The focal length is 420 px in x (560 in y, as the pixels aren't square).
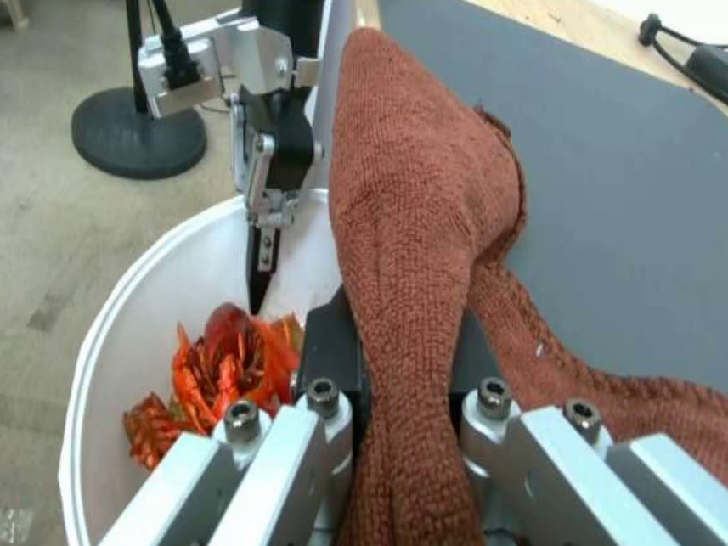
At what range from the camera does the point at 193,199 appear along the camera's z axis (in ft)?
4.13

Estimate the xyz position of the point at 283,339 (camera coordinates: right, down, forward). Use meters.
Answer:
(-0.059, 0.036, 0.299)

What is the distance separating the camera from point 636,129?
13.46 inches

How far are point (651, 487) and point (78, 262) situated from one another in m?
1.23

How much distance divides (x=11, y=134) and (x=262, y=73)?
1477 mm

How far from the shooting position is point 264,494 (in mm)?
63

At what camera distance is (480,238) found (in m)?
0.14

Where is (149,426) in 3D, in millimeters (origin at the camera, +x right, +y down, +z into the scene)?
(-122, 66, 230)

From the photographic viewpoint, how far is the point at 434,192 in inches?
4.76

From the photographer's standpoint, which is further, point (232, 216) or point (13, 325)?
point (13, 325)

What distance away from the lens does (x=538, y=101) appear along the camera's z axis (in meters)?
0.32

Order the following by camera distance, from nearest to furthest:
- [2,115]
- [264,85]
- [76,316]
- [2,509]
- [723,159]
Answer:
[264,85] < [723,159] < [2,509] < [76,316] < [2,115]

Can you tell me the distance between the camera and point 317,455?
77 millimetres

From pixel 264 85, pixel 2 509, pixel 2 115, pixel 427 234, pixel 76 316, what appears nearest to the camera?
pixel 427 234

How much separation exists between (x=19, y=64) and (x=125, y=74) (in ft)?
1.14

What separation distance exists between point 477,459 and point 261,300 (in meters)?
0.24

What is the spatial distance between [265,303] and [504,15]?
33.8 centimetres

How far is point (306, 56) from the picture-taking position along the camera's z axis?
0.790 feet

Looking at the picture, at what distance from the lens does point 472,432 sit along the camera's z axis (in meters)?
0.09

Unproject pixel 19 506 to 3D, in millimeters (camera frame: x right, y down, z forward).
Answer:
(-603, 307, 697)

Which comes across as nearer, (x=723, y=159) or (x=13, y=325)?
(x=723, y=159)

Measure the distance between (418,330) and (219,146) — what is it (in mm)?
1488

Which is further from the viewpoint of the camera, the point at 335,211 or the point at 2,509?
the point at 2,509
